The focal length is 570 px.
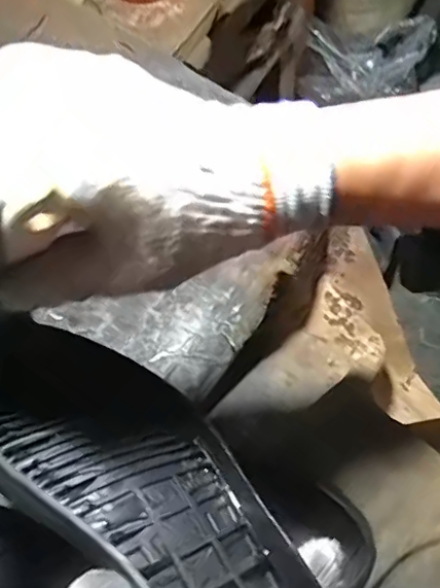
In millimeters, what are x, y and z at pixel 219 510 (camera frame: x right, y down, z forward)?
(1, 105, 272)

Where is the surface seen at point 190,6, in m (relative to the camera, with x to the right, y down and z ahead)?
(-0.025, -0.340, 0.742)

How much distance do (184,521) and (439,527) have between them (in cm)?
22.1

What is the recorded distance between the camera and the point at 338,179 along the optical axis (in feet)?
0.865

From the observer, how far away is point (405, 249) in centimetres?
32.9

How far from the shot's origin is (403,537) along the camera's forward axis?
0.387m

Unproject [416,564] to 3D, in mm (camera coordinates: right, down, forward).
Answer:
(144, 199, 383)

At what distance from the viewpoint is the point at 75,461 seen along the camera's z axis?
277 mm

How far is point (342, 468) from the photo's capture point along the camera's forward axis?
1.417 feet

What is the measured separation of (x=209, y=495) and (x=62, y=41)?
22.16 inches

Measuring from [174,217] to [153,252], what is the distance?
1.7cm

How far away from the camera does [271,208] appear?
0.262 m

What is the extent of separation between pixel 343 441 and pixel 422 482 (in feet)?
0.227

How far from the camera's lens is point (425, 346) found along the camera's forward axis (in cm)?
98.6

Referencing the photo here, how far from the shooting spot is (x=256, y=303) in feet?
1.580

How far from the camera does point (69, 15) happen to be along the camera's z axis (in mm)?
686

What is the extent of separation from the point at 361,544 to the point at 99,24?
602mm
